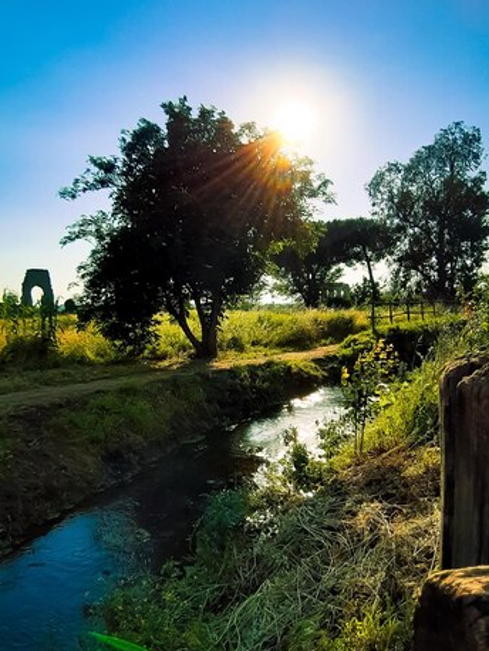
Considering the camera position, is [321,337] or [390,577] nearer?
[390,577]

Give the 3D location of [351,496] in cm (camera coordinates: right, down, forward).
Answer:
(108, 173, 580)

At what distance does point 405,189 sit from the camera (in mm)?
39314

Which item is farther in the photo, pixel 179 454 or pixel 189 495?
pixel 179 454

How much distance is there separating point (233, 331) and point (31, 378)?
31.5ft

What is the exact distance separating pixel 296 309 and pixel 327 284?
578 inches

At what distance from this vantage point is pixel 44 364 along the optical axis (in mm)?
14536

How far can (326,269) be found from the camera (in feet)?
156

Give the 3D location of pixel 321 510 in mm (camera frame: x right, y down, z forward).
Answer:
(764, 1833, 5646)

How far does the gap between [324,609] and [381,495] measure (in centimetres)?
179

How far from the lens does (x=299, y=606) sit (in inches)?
162

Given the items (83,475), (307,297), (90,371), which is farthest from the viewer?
(307,297)

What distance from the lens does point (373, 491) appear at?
5.82m

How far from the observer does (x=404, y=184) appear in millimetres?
39454

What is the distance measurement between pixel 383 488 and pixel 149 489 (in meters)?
3.81

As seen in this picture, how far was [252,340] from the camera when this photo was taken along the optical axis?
2091 cm

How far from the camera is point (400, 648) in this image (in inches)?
133

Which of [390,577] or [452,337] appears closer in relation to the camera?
[390,577]

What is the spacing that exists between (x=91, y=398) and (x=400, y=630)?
7594 millimetres

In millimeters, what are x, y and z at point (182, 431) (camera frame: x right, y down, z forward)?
(-1213, 2072, 11141)

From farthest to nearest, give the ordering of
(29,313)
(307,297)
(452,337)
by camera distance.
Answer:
(307,297) → (29,313) → (452,337)

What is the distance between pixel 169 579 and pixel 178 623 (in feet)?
2.99

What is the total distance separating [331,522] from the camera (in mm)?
5265
